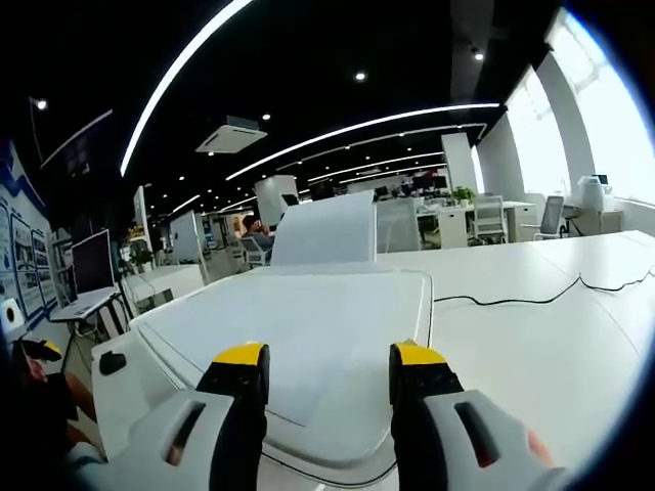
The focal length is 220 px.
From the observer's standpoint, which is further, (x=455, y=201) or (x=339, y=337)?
(x=455, y=201)

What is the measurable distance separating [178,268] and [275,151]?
3.458m

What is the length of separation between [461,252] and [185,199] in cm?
575.9

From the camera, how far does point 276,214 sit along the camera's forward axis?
4.819 metres

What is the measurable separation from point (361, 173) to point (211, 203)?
3741 mm

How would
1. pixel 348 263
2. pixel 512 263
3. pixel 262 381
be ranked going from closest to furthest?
pixel 262 381, pixel 348 263, pixel 512 263

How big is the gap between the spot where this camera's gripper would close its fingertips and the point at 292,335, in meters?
0.069

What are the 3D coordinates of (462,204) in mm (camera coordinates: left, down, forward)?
(-2109, -697, 2885)

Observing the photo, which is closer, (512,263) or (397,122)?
(512,263)

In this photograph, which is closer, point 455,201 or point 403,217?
point 403,217

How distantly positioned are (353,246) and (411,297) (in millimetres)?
174

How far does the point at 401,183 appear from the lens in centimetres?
492.2

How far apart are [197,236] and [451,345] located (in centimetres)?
271.2

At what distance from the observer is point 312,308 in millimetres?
228

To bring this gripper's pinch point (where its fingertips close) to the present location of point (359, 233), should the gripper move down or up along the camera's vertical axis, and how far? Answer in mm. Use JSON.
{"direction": "up", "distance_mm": 81}

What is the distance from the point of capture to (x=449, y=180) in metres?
4.700

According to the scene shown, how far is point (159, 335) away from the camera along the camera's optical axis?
0.613ft

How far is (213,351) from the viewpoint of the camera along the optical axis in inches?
6.19

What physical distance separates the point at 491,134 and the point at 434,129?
5.207 ft

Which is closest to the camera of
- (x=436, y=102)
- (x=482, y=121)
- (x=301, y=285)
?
(x=301, y=285)

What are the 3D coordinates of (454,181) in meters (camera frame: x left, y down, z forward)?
(-3.188, -1.680, 4.579)

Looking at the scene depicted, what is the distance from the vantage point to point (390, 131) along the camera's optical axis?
14.788 ft

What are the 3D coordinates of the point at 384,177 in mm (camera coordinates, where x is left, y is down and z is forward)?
(-1368, -1728, 4949)

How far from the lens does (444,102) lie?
2.962 meters

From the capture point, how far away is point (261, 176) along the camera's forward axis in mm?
4837

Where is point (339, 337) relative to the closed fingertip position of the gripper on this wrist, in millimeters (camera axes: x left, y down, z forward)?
(2, 17, 37)

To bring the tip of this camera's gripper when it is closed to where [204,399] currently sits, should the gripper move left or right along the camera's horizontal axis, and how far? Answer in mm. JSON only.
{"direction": "left", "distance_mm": 55}
